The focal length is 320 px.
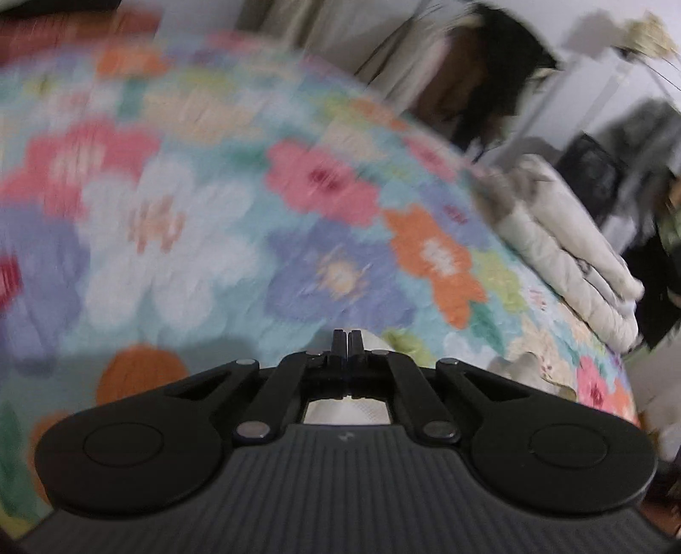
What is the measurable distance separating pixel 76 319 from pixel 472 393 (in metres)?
0.22

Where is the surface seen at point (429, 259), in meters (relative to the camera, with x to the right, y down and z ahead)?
(0.106, -0.012, 0.388)

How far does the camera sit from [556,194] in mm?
513

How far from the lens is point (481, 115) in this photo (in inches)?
40.38

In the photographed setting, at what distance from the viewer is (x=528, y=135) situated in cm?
126.3

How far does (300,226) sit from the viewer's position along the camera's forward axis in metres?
0.31

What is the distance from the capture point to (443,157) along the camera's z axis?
2.415 ft

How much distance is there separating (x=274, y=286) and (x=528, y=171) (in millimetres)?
632

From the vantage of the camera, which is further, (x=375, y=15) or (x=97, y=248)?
(x=375, y=15)

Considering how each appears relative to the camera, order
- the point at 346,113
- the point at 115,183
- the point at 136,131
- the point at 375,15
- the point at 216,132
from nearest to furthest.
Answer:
the point at 115,183, the point at 136,131, the point at 216,132, the point at 346,113, the point at 375,15

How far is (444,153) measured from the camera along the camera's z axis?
774 mm

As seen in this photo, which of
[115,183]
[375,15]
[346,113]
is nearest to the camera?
[115,183]

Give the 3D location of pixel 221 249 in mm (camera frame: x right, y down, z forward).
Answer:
(-99, -16, 245)

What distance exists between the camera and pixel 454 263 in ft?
1.36

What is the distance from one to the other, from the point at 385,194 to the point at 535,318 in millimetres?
311

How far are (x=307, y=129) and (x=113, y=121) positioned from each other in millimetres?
295

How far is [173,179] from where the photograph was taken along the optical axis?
10.38 inches

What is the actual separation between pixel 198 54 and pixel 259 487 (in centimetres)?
73.5

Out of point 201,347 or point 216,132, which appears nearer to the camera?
point 201,347

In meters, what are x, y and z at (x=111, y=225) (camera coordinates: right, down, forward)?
(-0.185, -0.034, 0.202)

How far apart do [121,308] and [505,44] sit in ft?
4.22

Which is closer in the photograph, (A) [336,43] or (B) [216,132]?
(B) [216,132]

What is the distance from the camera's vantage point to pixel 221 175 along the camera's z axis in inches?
11.83
